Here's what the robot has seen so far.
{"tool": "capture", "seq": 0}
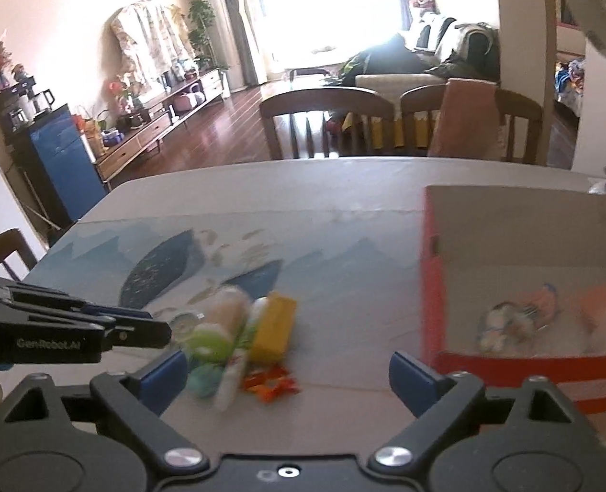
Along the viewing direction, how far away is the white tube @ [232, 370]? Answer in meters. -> 0.318
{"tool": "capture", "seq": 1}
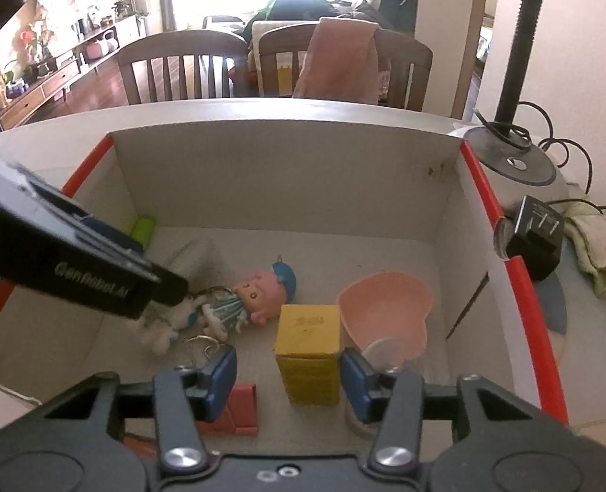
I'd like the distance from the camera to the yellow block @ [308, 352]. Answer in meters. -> 0.157
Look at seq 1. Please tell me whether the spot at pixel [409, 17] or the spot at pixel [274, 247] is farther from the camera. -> spot at pixel [409, 17]
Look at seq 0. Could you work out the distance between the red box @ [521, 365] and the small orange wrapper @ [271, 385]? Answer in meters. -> 0.213
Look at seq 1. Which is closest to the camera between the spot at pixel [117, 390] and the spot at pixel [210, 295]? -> spot at pixel [117, 390]
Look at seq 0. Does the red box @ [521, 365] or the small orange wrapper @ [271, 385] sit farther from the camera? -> small orange wrapper
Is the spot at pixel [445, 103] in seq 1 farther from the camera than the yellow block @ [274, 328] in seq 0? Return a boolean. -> true
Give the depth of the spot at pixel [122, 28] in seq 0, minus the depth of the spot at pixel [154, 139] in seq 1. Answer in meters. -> 2.472
